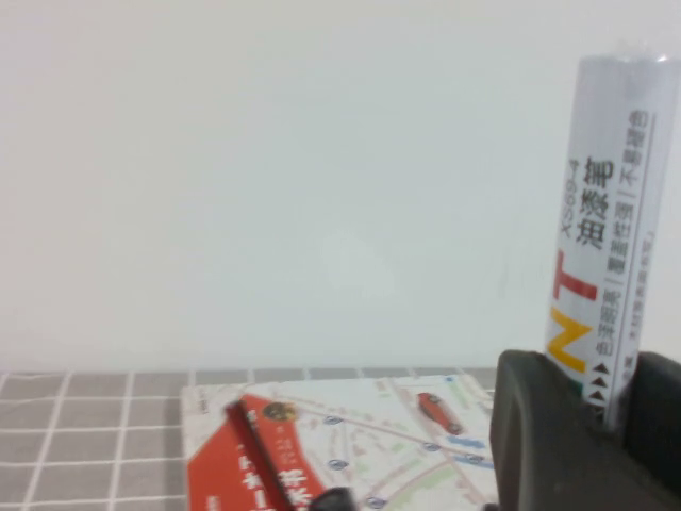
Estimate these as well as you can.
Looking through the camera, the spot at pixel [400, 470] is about 42 cm away.
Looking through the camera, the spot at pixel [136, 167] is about 49 cm away.
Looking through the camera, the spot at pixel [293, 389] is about 51 cm away.
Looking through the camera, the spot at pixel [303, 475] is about 41 cm away.
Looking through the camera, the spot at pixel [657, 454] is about 10 cm away.
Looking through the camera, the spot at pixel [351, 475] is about 41 cm away.
